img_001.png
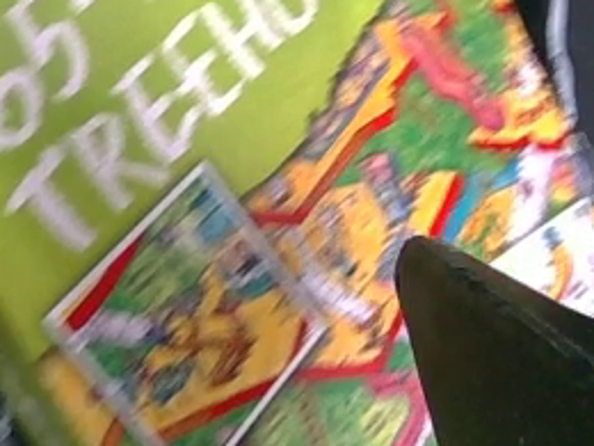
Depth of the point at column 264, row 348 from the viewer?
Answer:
It's 15.3 centimeters away.
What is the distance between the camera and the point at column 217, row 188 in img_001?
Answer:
The camera is 14.9 centimeters from the point at column 217, row 188 in img_001.
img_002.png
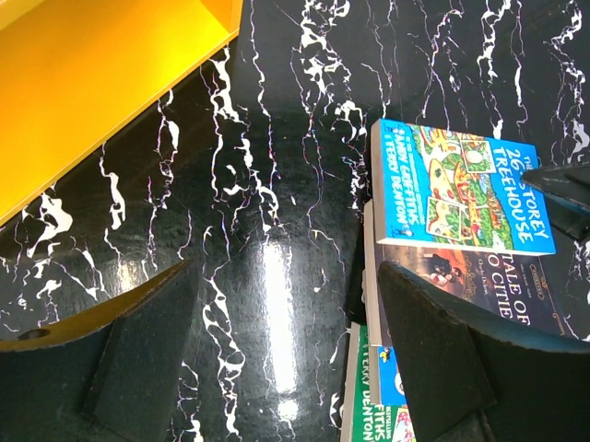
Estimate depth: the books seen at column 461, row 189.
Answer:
I'd estimate 37.0 centimeters.
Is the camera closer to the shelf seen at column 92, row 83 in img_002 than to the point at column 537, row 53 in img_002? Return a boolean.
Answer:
True
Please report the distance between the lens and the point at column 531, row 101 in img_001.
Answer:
Its depth is about 20.0 centimeters.
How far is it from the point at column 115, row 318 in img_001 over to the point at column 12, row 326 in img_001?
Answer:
Roughly 1.7 centimeters.
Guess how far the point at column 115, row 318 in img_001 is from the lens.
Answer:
Maybe 13.6 centimeters.
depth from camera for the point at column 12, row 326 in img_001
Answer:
12.6 centimeters, roughly.
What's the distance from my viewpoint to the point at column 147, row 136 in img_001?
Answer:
14.1 centimeters or so.
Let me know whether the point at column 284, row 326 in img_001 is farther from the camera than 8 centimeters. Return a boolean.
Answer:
True
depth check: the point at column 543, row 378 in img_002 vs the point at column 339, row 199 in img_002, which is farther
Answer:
I'd go with the point at column 339, row 199 in img_002.
